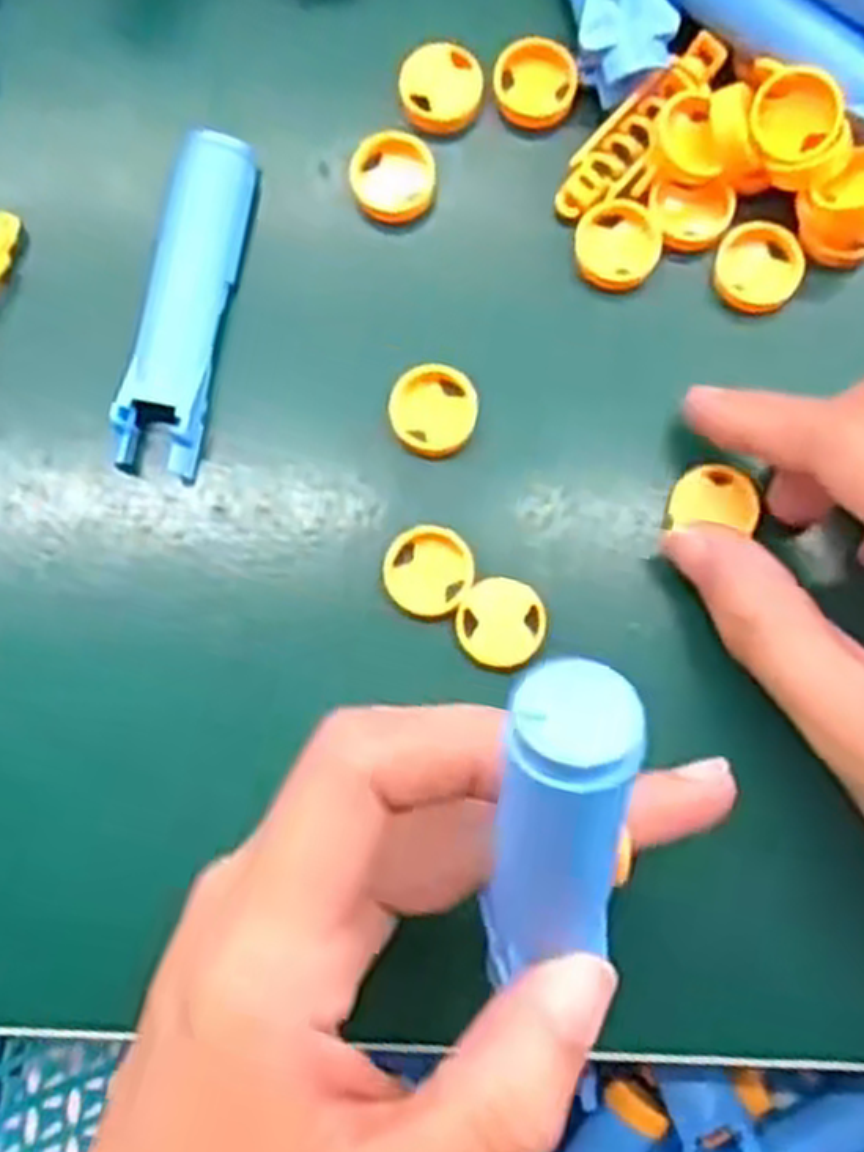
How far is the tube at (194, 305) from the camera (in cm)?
27.7
